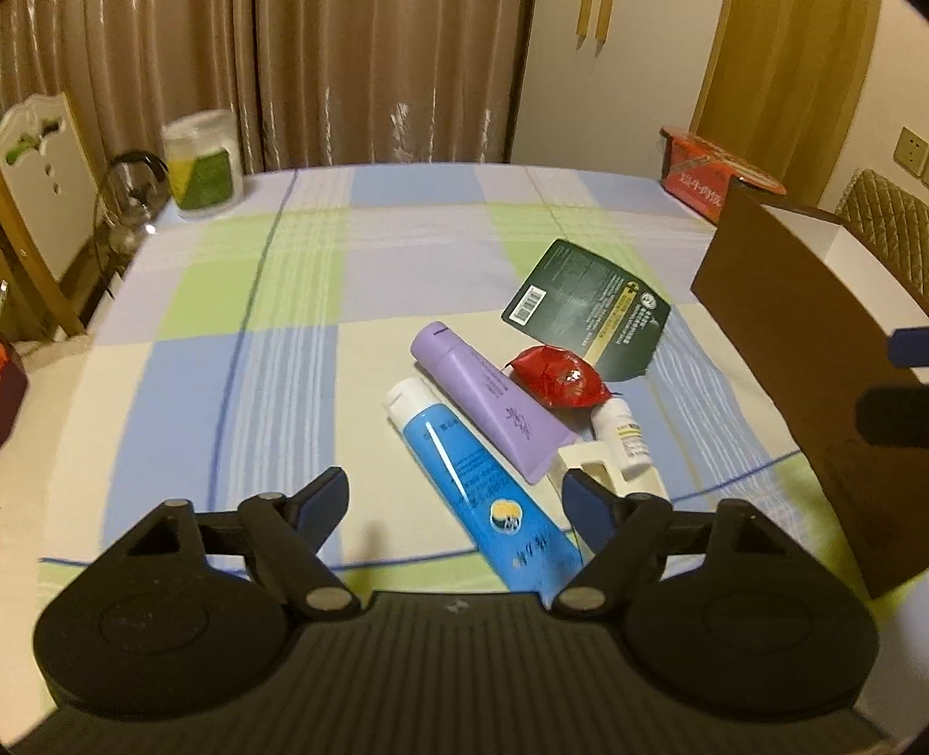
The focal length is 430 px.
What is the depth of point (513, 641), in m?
0.051
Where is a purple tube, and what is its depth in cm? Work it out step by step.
Location: (488, 400)
Edges: (469, 418), (506, 375)
Size in the image = √((506 - 469)² + (418 - 375)²) = 57 px
Real size ≈ 3.4 cm
Depth = focal length × real size / size in the image = 430 × 3.4 / 57 = 25.6 cm
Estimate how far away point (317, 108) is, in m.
1.140
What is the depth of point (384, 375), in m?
0.278
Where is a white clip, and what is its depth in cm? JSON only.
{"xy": [604, 464], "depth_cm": 21.9}
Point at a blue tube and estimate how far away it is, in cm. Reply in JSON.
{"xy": [464, 464], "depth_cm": 21.9}
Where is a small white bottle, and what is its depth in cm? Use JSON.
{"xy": [627, 436], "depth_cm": 23.2}
